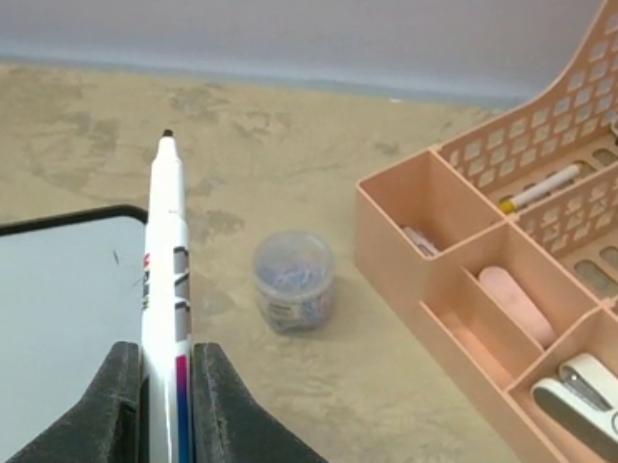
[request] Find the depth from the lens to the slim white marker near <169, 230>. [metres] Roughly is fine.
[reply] around 0.16 metres
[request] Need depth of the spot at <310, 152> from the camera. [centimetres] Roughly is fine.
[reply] around 68 centimetres
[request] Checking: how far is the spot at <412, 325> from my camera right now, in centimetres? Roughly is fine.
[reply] around 54 centimetres
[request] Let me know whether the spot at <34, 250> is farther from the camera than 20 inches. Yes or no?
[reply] no
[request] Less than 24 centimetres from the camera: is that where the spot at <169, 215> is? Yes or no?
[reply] yes
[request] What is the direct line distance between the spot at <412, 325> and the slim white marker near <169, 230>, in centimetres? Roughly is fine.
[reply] around 40 centimetres
